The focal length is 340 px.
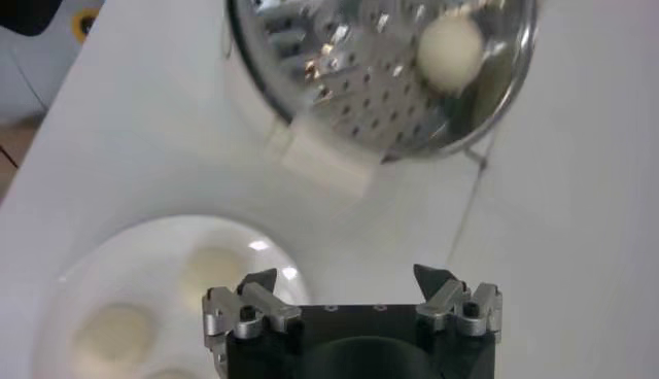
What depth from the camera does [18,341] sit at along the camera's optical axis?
0.364 m

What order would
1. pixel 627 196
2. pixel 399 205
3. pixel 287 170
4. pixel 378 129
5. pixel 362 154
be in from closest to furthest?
1. pixel 362 154
2. pixel 378 129
3. pixel 287 170
4. pixel 399 205
5. pixel 627 196

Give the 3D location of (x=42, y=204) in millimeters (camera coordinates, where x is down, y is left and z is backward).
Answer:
(9, 317, -368)

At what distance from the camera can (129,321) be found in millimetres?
400

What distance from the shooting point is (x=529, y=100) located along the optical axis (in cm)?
61.4

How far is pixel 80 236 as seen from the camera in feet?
1.254

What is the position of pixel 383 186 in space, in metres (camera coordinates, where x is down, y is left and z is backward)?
(-0.014, -0.080, -0.526)

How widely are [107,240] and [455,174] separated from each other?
0.509m

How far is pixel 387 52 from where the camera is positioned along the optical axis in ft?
1.157

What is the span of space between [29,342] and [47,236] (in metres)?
0.117

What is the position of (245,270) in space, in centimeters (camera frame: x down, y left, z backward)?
(9.8, 11.4, -44.5)

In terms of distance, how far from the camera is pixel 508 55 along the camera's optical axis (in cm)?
35.0

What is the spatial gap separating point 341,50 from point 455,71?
0.121m

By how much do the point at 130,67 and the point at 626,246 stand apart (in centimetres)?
100.0

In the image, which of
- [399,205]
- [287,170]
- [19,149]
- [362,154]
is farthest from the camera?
[19,149]

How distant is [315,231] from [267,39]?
0.270 m

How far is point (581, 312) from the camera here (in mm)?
698

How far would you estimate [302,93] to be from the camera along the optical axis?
0.317m

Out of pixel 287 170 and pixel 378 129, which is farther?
pixel 287 170

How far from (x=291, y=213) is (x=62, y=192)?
0.266 meters

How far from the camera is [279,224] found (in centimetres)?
46.9

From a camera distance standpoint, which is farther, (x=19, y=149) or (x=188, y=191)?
(x=19, y=149)

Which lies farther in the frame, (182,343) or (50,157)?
(182,343)
